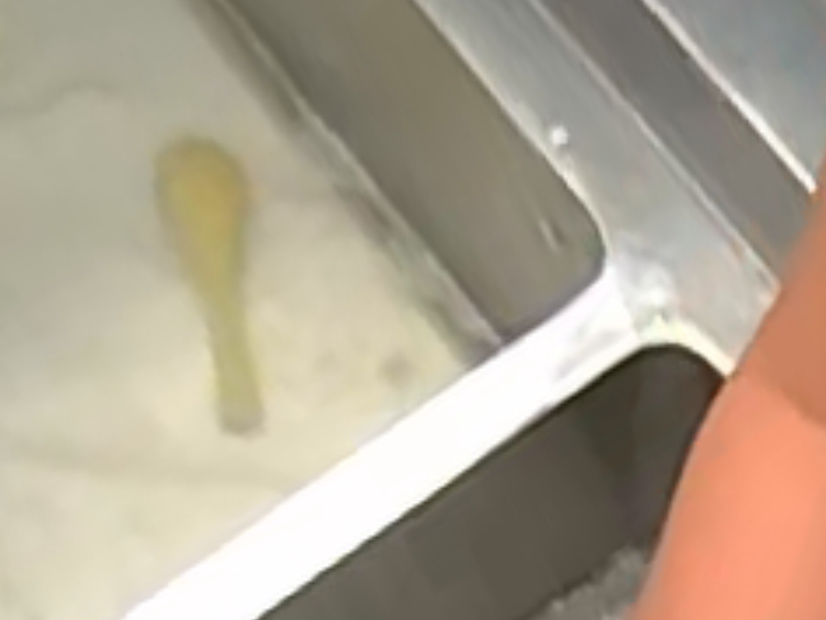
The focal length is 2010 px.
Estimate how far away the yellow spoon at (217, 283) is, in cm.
88.7
